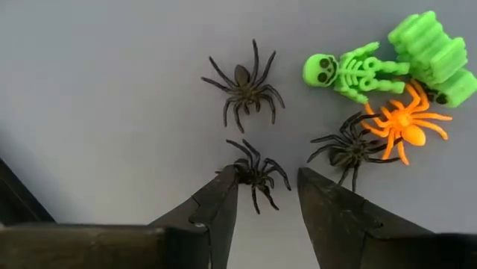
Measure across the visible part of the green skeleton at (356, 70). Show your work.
Physical size ≈ 1.9 cm
Endpoints: (352, 51), (363, 102)
Size in the image = √((363 − 352)² + (102 − 51)²) = 52 px
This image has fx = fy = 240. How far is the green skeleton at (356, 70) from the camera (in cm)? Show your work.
Distance = focal length × physical size / size in the image = 240 × 1.9 / 52 = 8.8 cm
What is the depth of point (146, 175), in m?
0.117
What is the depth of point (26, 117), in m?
0.119
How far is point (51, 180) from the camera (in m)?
0.127
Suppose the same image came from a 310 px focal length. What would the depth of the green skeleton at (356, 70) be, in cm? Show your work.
Distance = focal length × physical size / size in the image = 310 × 1.9 / 52 = 11.3 cm
